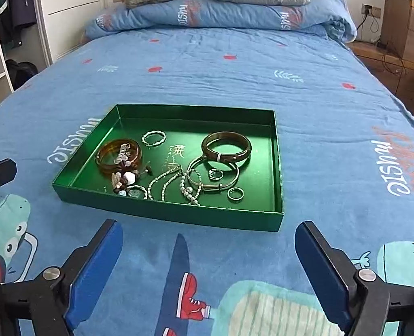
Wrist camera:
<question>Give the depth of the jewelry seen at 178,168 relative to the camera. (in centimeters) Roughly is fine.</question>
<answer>35</answer>
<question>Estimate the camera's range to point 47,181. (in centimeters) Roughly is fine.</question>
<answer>35</answer>
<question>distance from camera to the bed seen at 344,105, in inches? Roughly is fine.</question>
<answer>20</answer>
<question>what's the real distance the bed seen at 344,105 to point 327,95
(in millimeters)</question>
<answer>58</answer>
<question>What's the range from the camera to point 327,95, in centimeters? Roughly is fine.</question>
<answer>55</answer>
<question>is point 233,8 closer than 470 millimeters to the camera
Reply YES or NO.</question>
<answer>NO</answer>
